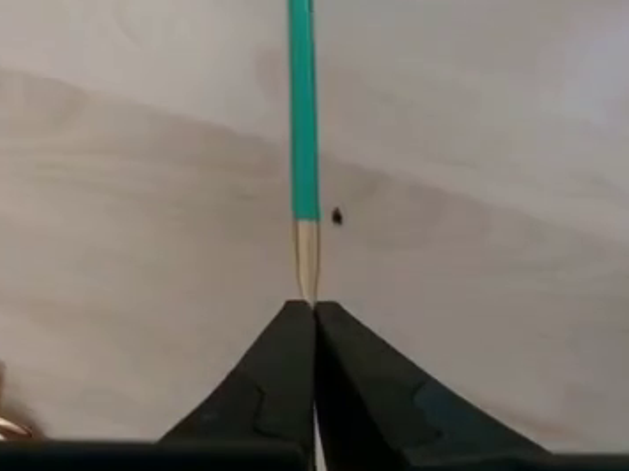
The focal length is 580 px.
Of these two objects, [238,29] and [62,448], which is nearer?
[62,448]

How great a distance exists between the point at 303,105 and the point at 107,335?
0.095 m

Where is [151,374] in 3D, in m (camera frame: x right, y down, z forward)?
(-0.053, 0.045, 0.182)

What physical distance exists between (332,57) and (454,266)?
70 millimetres

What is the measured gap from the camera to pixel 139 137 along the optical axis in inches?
6.38

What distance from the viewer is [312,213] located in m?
0.169

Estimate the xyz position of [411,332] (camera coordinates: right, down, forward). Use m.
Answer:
(0.029, 0.029, 0.179)

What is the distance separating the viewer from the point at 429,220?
170mm

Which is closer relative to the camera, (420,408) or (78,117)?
(420,408)

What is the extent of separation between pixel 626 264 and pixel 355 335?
0.391 feet

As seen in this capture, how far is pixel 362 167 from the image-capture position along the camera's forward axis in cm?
16.6

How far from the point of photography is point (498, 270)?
17.5cm

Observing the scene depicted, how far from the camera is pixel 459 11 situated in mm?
156

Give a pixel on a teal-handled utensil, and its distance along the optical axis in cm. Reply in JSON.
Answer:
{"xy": [303, 68], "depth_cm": 15.8}

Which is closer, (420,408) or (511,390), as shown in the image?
(420,408)

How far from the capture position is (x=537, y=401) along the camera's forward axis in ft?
0.610

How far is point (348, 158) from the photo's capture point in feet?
0.542

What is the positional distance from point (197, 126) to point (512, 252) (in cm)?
9.8
